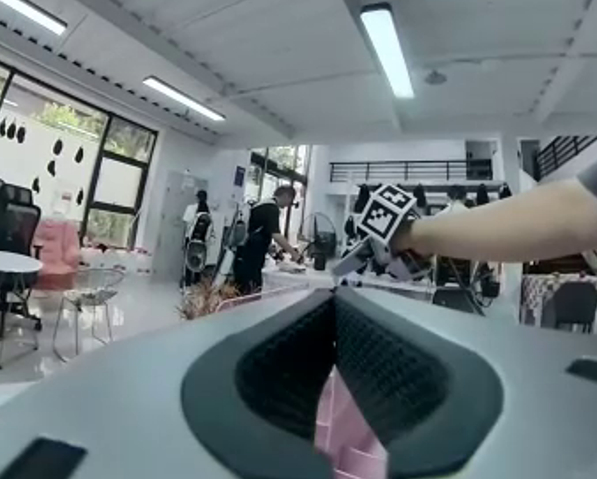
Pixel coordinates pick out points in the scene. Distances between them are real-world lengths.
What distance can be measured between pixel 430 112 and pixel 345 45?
5.778ft

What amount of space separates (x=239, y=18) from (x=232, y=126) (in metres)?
2.79

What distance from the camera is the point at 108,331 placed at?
2242 millimetres

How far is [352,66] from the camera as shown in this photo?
7.479 feet

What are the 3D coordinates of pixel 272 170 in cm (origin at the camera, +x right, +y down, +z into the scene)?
(-56.4, -143.9, 553.8)

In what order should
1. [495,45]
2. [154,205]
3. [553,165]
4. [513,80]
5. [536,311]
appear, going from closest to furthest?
[495,45]
[513,80]
[536,311]
[154,205]
[553,165]

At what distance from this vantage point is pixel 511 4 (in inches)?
40.90

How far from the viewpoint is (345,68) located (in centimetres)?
233.6

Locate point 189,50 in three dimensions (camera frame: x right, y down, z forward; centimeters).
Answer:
(-125.1, -194.5, 232.4)

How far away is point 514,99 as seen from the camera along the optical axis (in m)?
2.27

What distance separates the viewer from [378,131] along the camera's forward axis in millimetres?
3710

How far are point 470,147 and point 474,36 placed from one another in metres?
5.60

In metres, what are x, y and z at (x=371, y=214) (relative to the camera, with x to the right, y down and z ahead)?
(0.122, -0.039, 0.437)

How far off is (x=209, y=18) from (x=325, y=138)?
2.68m

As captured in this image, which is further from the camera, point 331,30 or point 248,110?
point 248,110

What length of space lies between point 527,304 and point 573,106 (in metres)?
2.69

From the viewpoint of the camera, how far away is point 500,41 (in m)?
1.44

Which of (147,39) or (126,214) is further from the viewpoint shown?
(126,214)

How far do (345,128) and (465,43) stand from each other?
246.1cm

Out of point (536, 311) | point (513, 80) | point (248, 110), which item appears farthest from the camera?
point (248, 110)

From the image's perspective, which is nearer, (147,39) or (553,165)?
(147,39)

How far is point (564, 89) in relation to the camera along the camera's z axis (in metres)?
1.59

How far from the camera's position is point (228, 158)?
5.56 metres
